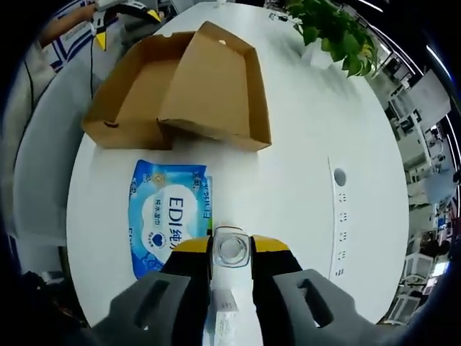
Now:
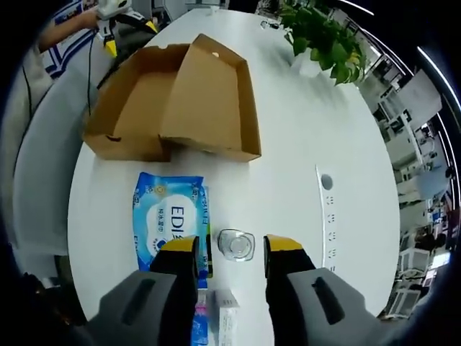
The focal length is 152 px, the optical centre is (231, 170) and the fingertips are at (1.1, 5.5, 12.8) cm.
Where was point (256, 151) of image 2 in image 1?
[266, 140]
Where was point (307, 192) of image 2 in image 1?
[318, 188]
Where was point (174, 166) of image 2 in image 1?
[176, 154]
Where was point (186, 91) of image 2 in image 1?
[189, 75]
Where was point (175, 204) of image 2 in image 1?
[174, 195]
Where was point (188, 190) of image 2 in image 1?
[189, 180]
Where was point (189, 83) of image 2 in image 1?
[192, 67]
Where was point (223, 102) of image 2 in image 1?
[230, 88]
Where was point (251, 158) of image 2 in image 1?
[260, 147]
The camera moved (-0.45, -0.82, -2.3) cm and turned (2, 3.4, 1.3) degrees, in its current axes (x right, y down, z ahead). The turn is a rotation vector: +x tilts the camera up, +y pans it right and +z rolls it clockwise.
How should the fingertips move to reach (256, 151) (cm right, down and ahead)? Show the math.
Same point in image 1: (266, 140)
Lens distortion: small
Without the rotation = (266, 140) rotated by (-2, -3.4, -1.3) degrees = (256, 145)
Disparity in y = 145 - 151 = -6 px, too small to triangulate
Depth ~ 25.1 cm
Right of the camera = (x - centre x) * depth / focal length = (256 - 231) * 25.1 / 152 = 4.1 cm
Down from the camera = (y - centre y) * depth / focal length = (151 - 170) * 25.1 / 152 = -3.1 cm
Offset = (right, down, depth) - fingertips = (4.1, -3.1, 25.1) - (1.1, 5.5, 12.8) = (3.0, -8.6, 12.3) cm
Between the fingers? no
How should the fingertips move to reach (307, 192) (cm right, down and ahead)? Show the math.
Same point in image 1: (318, 188)
Lens distortion: too large to triangulate
Depth ~ 28.8 cm
Right of the camera ~ 15.9 cm
Down from the camera ~ 4.7 cm
Offset = (right, down, depth) - fingertips = (15.9, 4.7, 28.8) - (1.1, 5.5, 12.8) = (14.8, -0.8, 16.0) cm
Between the fingers? no
